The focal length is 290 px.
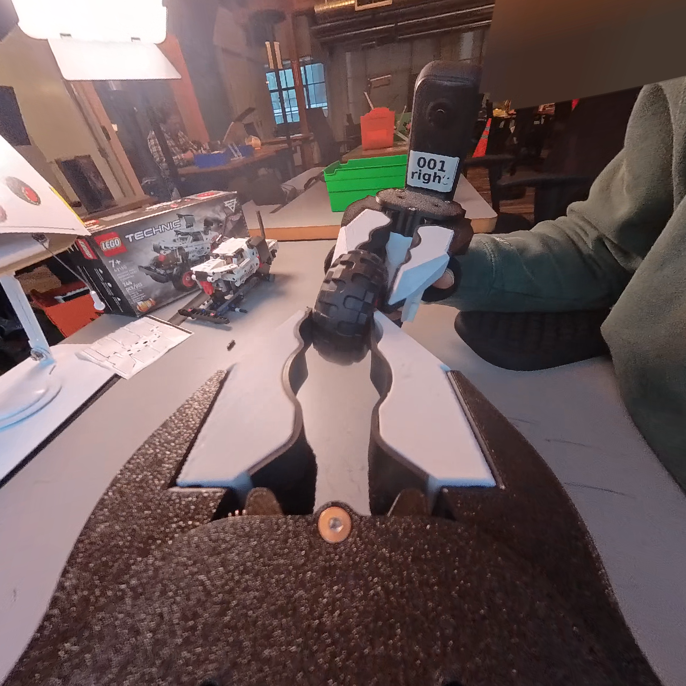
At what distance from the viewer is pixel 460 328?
0.368 metres

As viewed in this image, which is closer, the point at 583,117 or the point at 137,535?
the point at 137,535

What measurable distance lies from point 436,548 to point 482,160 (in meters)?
1.518

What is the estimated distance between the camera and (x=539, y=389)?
0.286 meters

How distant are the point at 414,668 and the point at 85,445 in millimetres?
372

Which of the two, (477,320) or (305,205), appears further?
(305,205)

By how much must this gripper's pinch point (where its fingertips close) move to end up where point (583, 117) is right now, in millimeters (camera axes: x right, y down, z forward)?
(844, -779, 858)

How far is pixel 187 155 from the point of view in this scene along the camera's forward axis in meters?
2.736

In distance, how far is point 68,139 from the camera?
3341 millimetres

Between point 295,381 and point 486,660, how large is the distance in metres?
0.074

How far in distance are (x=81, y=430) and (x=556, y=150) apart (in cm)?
159.7

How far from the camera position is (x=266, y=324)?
436 millimetres

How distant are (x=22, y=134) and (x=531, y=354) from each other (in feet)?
7.142

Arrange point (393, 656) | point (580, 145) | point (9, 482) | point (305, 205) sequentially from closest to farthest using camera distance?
point (393, 656) < point (9, 482) < point (305, 205) < point (580, 145)

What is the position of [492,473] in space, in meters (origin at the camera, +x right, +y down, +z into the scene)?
(0.034, 0.030, 0.065)

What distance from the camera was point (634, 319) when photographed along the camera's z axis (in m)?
0.243

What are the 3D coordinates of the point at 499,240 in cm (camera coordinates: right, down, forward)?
(17.3, -11.2, 31.7)

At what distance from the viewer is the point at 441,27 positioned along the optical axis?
4608 millimetres

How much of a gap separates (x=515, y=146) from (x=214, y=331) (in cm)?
533.5

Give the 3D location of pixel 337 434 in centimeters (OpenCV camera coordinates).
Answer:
(-0.6, 8.6, 27.0)

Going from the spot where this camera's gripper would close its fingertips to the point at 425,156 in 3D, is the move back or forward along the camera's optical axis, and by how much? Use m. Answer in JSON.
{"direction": "forward", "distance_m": 0.075}

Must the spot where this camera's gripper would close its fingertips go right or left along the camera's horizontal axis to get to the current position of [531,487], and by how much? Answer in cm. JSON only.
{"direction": "right", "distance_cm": 4.1}

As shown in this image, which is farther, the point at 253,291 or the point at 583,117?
the point at 583,117

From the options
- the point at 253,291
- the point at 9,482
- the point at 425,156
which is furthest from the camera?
the point at 253,291

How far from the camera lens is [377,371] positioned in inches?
4.14

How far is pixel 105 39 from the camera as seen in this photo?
1.579 ft

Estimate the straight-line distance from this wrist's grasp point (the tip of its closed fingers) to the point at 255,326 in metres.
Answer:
0.311
